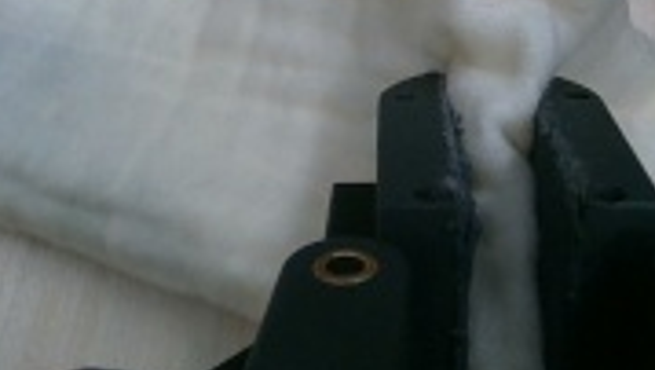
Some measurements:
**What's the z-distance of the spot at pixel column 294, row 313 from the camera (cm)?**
6.7 centimetres

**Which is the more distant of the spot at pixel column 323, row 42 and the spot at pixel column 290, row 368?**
The spot at pixel column 323, row 42

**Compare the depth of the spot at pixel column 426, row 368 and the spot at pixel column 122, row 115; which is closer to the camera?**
The spot at pixel column 426, row 368

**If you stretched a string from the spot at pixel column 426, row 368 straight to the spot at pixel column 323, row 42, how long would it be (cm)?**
5.2 centimetres

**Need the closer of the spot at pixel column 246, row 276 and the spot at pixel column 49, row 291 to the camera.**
The spot at pixel column 246, row 276

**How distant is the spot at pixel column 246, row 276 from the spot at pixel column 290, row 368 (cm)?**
3.9 centimetres

